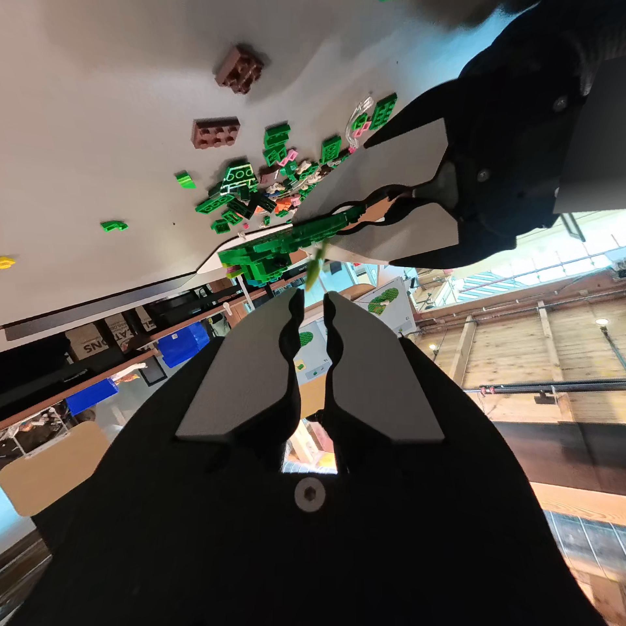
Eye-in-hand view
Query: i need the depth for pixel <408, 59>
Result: About 16.3 cm
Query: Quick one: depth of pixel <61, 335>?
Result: About 155.3 cm
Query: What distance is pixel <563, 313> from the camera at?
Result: About 486.6 cm
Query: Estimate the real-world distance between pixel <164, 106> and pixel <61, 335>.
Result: About 203.1 cm
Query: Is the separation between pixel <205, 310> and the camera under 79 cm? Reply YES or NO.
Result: NO
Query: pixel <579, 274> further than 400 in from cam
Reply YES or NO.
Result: NO
